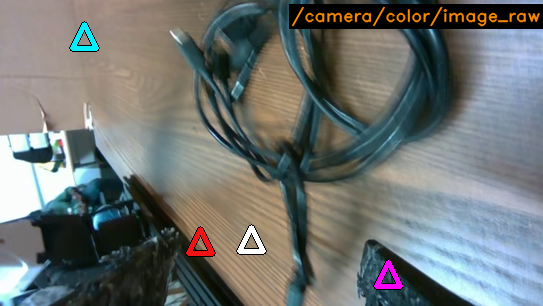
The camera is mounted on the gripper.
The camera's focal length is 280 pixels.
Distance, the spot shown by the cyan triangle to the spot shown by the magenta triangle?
86.5 cm

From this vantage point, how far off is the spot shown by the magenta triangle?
7.4 cm

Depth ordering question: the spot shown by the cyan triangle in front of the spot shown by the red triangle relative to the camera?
nope

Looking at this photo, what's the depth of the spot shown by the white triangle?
25.0 cm

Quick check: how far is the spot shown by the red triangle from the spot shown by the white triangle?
11.5 cm

